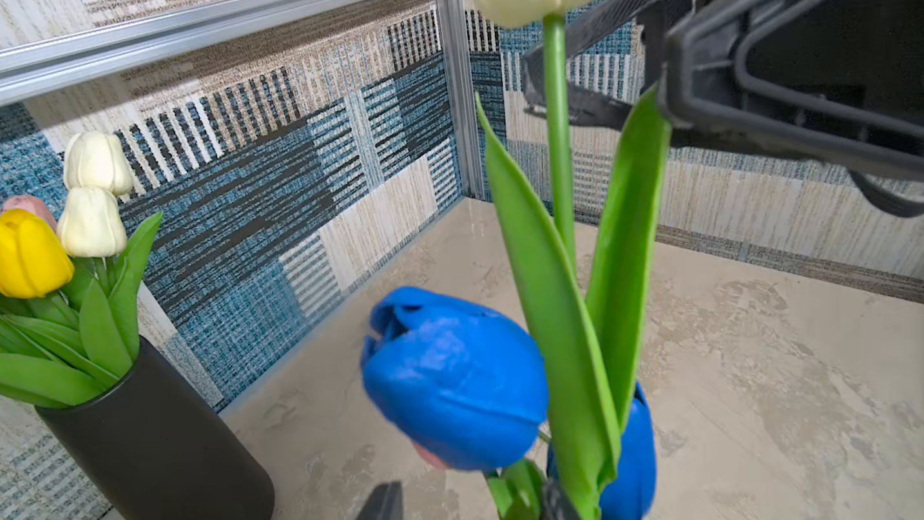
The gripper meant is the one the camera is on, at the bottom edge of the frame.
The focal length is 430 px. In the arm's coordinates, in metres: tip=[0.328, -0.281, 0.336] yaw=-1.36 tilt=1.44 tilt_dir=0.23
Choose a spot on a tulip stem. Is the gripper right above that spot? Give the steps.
Tulip stem: pixel (557, 41)
Spot straight below the gripper: (462, 508)
Error right in the image ≈ 0.034 m
Error up in the image ≈ 0.063 m
Image right, in the arm's axes = (cos(yaw), sin(yaw)) = (cos(-1.36), sin(-1.36)) = (0.209, -0.978)
Image up, in the arm's axes = (-sin(yaw), cos(yaw)) = (0.978, 0.209)
Move = error right × image right + error up × image up = 0.034 × (0.209, -0.978) + 0.063 × (0.978, 0.209) = (0.069, -0.020) m
Goal = tip + move = (0.328, -0.281) + (0.069, -0.020) = (0.397, -0.301) m
Length of the move = √(0.069² + (-0.020)²) = 0.072 m
Lined up (within 0.02 m)? 0.072 ≥ 0.02, so no
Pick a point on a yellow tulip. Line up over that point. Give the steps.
Yellow tulip: pixel (28, 261)
Spot straight below the gripper: (462, 508)
Error right in the image ≈ -0.239 m
Error up in the image ≈ 0.148 m
Image right, in the arm's axes = (cos(yaw), sin(yaw)) = (cos(-1.36), sin(-1.36)) = (0.209, -0.978)
Image up, in the arm's axes = (-sin(yaw), cos(yaw)) = (0.978, 0.209)
Move = error right × image right + error up × image up = -0.239 × (0.209, -0.978) + 0.148 × (0.978, 0.209) = (0.095, 0.265) m
Goal = tip + move = (0.328, -0.281) + (0.095, 0.265) = (0.423, -0.016) m
Length of the move = √(0.095² + 0.265²) = 0.282 m
Lined up before the move (within 0.02 m)? 0.282 ≥ 0.02, so no
